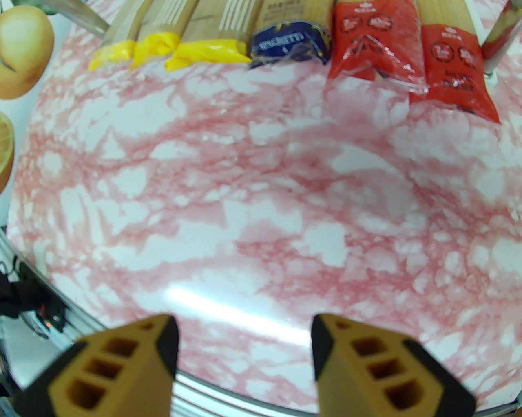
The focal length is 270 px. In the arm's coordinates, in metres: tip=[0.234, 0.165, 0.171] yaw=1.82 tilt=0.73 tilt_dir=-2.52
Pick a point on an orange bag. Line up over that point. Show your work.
Orange bag: at (377, 44)
Spot straight below the gripper: (302, 280)
Error right in the image ≈ 0.080 m
Error up in the image ≈ 0.165 m
Image right, in the arm's axes = (cos(yaw), sin(yaw)) = (cos(1.82), sin(1.82)) = (-0.247, 0.969)
Image up, in the arm's axes = (-sin(yaw), cos(yaw)) = (-0.969, -0.247)
Move = error right · image right + error up · image up = 0.080 · (-0.247, 0.969) + 0.165 · (-0.969, -0.247) = (-0.180, 0.037) m
Target = tip + move = (0.234, 0.165) + (-0.180, 0.037) = (0.054, 0.202) m
Length of the move = √((-0.180)² + 0.037²) = 0.184 m
Already lined up (within 0.02 m)? 0.184 ≥ 0.02, so no
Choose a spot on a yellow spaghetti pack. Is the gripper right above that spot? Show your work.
Yellow spaghetti pack: at (220, 29)
Spot straight below the gripper: (302, 280)
Error right in the image ≈ -0.043 m
Error up in the image ≈ 0.214 m
Image right, in the arm's axes = (cos(yaw), sin(yaw)) = (cos(1.82), sin(1.82)) = (-0.247, 0.969)
Image up, in the arm's axes = (-sin(yaw), cos(yaw)) = (-0.969, -0.247)
Move = error right · image right + error up · image up = -0.043 · (-0.247, 0.969) + 0.214 · (-0.969, -0.247) = (-0.197, -0.095) m
Target = tip + move = (0.234, 0.165) + (-0.197, -0.095) = (0.037, 0.070) m
Length of the move = √((-0.197)² + (-0.095)²) = 0.219 m
Lined up (within 0.02 m)? 0.219 ≥ 0.02, so no
